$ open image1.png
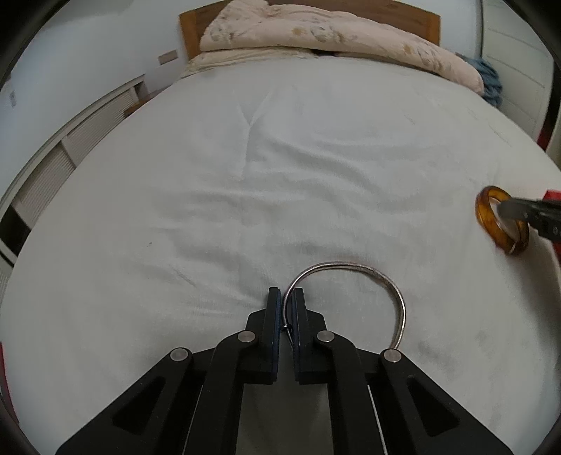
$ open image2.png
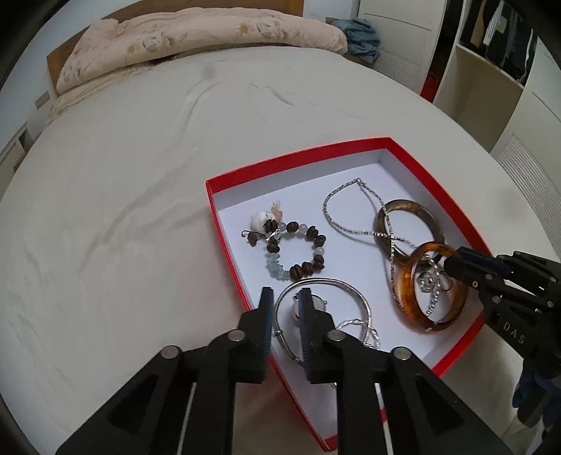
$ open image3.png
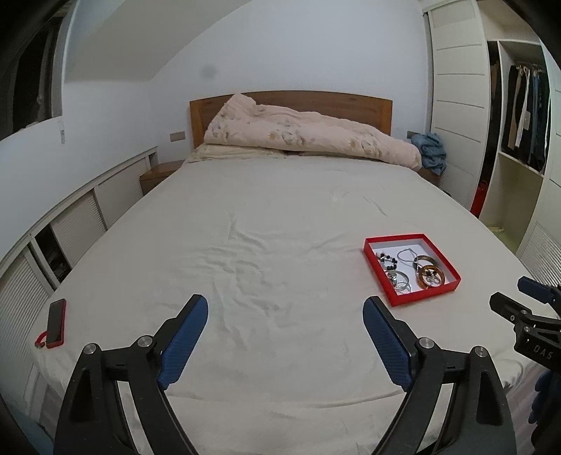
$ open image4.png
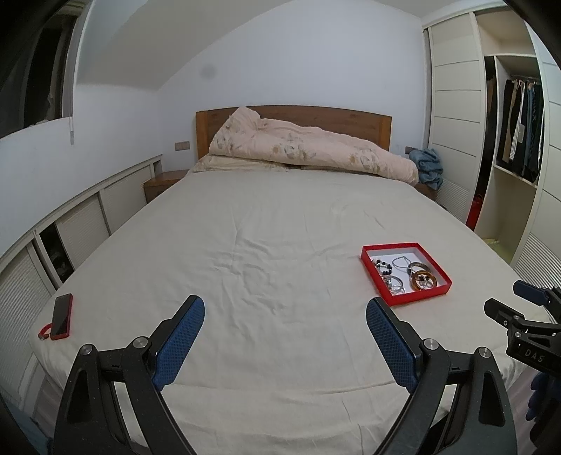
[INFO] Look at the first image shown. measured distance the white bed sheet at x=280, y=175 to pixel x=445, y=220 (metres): 0.15
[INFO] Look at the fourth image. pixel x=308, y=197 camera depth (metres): 1.04
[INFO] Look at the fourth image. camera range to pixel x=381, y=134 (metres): 1.75
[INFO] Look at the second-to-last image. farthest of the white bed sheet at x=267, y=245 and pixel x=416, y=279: white bed sheet at x=267, y=245
